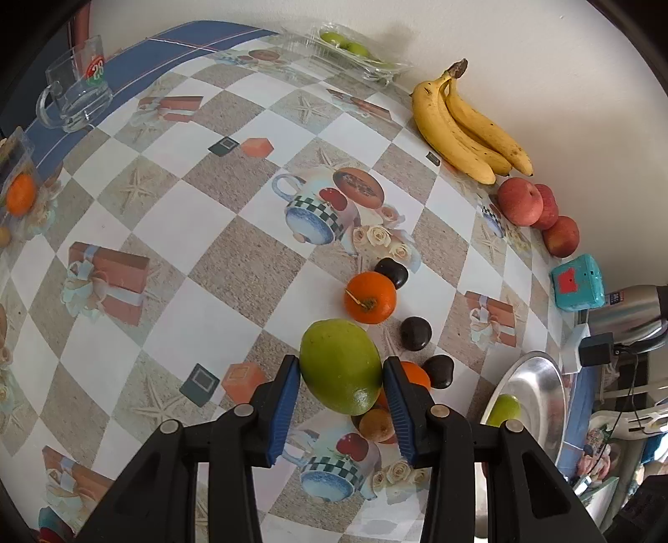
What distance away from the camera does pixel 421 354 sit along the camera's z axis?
0.21m

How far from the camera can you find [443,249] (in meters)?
0.24

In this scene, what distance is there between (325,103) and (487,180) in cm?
23.4

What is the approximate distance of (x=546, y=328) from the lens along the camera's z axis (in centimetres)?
28.6

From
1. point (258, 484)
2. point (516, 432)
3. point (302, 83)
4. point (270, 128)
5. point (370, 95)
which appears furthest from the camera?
point (370, 95)

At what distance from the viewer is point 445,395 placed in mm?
204

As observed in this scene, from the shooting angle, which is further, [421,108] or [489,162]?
[489,162]

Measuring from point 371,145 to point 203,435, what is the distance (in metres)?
0.29

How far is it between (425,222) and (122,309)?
278 mm

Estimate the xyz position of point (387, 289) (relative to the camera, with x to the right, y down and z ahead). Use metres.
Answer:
(0.033, -0.003, 0.171)

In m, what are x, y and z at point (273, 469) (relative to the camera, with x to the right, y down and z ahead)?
(-0.045, 0.122, 0.145)

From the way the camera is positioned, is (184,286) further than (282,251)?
No

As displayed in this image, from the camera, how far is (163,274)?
15.3 centimetres

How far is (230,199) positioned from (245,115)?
113 mm

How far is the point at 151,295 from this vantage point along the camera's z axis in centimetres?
14.7

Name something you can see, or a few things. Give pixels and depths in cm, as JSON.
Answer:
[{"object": "plums", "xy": [416, 332], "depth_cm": 18.9}, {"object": "green mango", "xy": [339, 365], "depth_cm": 10.6}, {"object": "tablecloth", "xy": [234, 266], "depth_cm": 17.3}, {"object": "bananas", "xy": [463, 130], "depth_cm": 29.5}, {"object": "apples", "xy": [519, 201], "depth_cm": 27.3}]

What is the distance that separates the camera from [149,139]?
6.63 inches

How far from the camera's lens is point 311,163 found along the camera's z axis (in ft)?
0.71
